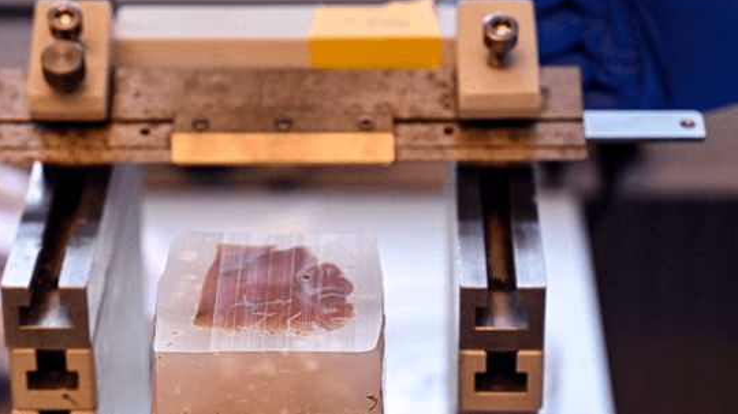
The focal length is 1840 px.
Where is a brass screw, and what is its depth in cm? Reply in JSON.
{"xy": [499, 37], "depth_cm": 79.1}
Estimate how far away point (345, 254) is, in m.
0.793
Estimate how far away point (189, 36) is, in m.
0.823
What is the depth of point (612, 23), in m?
1.072
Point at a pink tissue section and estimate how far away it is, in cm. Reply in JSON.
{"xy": [274, 291], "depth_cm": 76.7}
